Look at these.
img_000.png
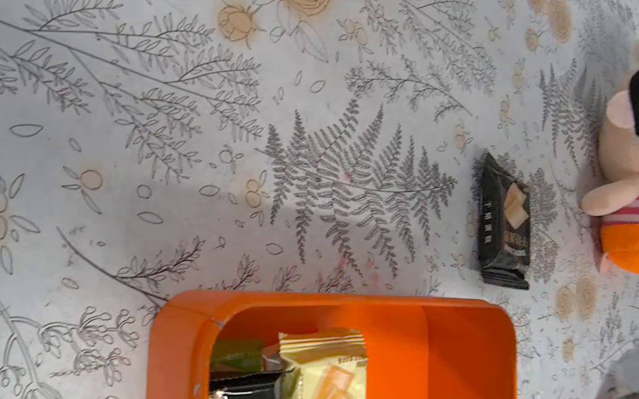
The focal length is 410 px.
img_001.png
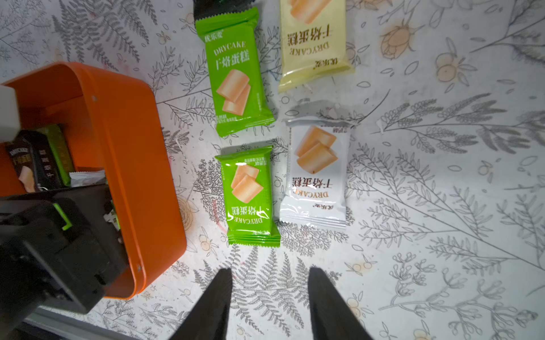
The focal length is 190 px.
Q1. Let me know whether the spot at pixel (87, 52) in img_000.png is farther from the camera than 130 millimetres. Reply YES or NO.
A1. YES

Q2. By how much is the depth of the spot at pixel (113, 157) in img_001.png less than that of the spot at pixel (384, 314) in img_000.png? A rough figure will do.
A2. 118 millimetres

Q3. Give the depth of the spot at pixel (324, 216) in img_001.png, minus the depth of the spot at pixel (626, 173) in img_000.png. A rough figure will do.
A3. -284 millimetres

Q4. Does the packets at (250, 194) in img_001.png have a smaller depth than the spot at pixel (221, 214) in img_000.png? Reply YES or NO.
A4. YES

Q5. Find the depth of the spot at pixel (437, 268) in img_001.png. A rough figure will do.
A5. Approx. 148 millimetres

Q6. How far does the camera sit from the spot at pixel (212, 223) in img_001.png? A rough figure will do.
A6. Approx. 196 millimetres

